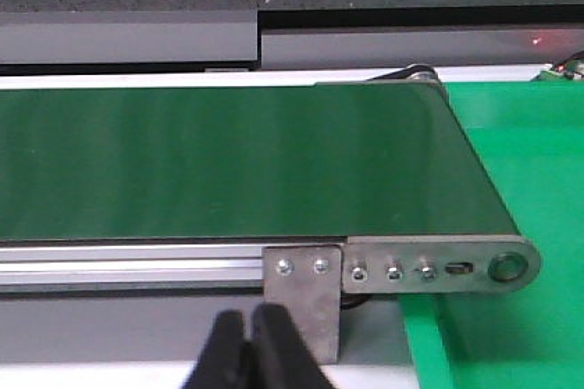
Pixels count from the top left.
How far forward is the green tray at <558, 384>, measured from the fingertips along where the gripper points?
approximately 15.6 cm
How far does the green tray at <558, 384> sit to either side of the jaws?
right 13.4 cm
The green tray at <558, 384> - up or down from the gripper's centerline in the wrist image?
down
